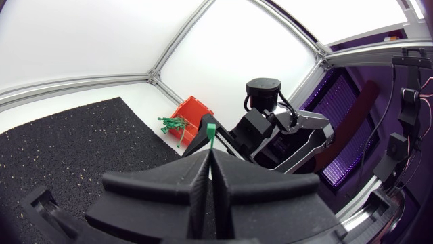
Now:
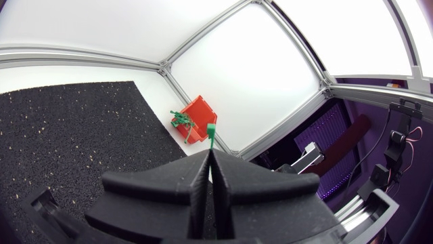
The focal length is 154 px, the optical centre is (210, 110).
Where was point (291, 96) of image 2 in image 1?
[287, 76]
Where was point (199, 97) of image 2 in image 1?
[191, 97]
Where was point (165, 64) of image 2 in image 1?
[153, 73]
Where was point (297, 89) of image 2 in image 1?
[292, 68]
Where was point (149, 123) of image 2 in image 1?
[140, 133]
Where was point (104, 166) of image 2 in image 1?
[94, 182]
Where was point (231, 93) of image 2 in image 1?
[225, 87]
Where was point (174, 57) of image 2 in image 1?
[161, 64]
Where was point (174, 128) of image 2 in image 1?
[166, 134]
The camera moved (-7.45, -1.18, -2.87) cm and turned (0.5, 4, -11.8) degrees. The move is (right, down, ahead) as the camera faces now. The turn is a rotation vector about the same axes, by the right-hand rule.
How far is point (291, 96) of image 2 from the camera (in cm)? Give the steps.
Match in image 1: (287, 76)
Lens distortion: too large to triangulate
Depth: about 80.3 cm
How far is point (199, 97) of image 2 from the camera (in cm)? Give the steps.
Match in image 1: (191, 97)
Lens distortion: small
Corrected for the turn = (191, 97) rotated by (-0.5, -4, 11.8) degrees = (183, 93)
Shift in x = 183 - 199 = -16 px
Pixels from centre = 183 - 210 = -27 px
Depth = (focal length * move right - pixels from centre * move ahead) / shift = (154 * (-7.45) - (-27) * (-2.87)) / (-16) = (-1147.3 - 77.49) / (-16) = -1224.79 / (-16) = 76.5 cm
